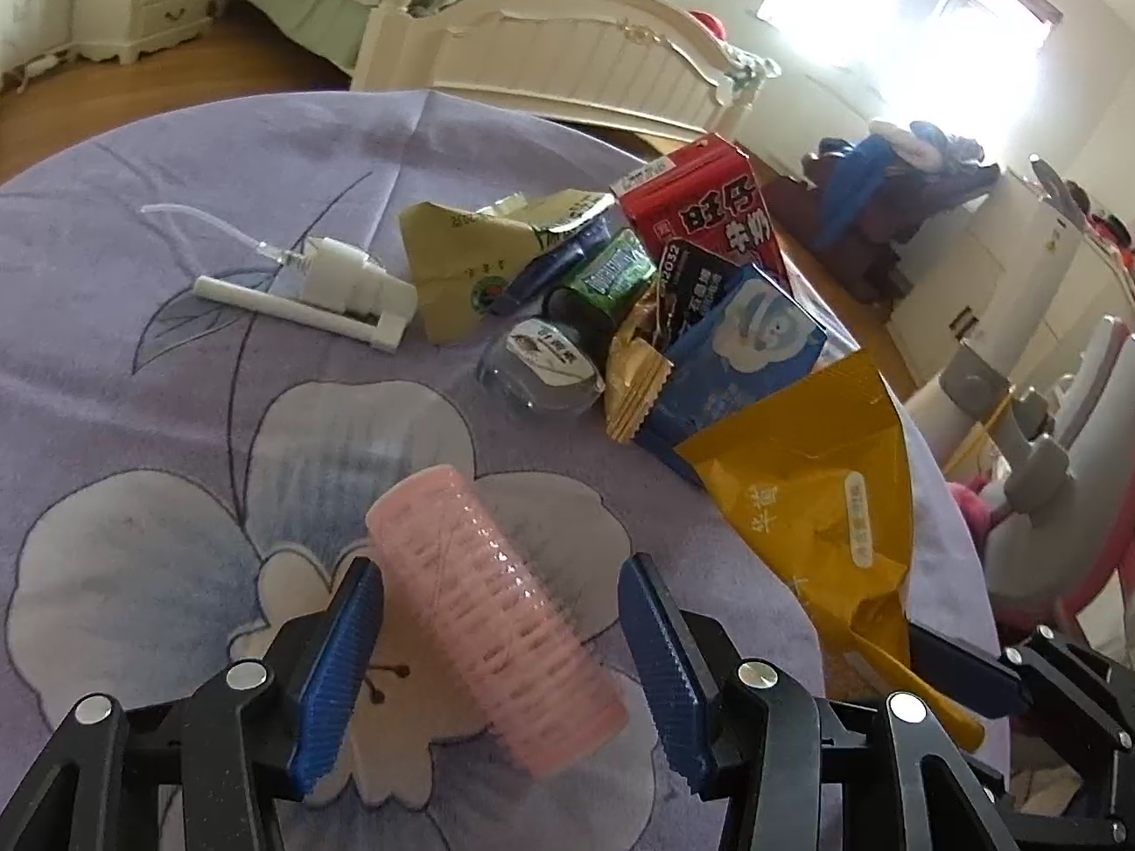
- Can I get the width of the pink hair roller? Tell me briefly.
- Best guess: 2.6 centimeters.
